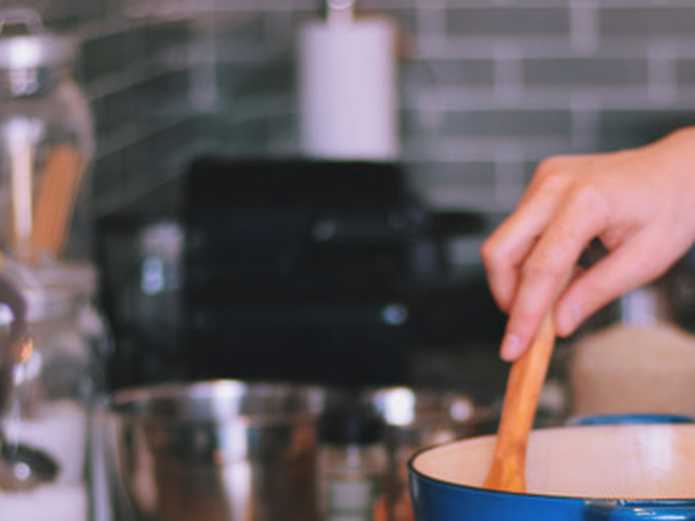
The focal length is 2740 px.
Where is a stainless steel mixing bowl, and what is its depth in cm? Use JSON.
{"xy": [221, 467], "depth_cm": 204.3}
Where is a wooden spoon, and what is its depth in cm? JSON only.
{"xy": [527, 396], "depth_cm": 170.7}
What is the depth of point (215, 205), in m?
2.455
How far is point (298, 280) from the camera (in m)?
2.470
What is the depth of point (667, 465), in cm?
178.6
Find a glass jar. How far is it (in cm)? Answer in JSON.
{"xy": [39, 438], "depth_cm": 206.8}
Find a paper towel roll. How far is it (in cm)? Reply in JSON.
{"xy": [347, 90], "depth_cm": 318.8}
